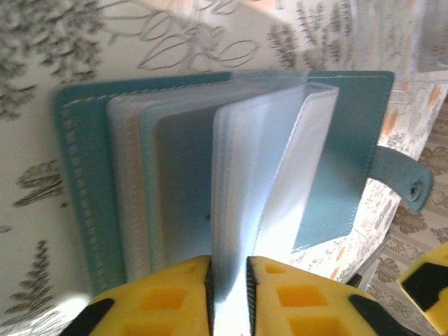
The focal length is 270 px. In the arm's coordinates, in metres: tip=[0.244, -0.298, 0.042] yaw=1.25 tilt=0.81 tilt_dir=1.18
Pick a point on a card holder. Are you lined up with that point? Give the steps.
Card holder: at (340, 139)
Spot straight below the gripper: (231, 267)
Offset right in the picture ≈ 0.083 m
Offset up in the picture ≈ 0.021 m
Picture right, in the arm's axes = (cos(yaw), sin(yaw)) = (cos(1.25), sin(1.25)) = (0.315, 0.949)
Picture up, in the arm's axes = (-sin(yaw), cos(yaw)) = (-0.949, 0.315)
Move = offset right × picture right + offset up × picture up = 0.083 × (0.315, 0.949) + 0.021 × (-0.949, 0.315) = (0.006, 0.085) m
New position = tip + move = (0.244, -0.298) + (0.006, 0.085) = (0.250, -0.213) m
Distance to move = √(0.006² + 0.085²) = 0.085 m
Lined up (within 0.02 m)? 0.085 ≥ 0.02, so no
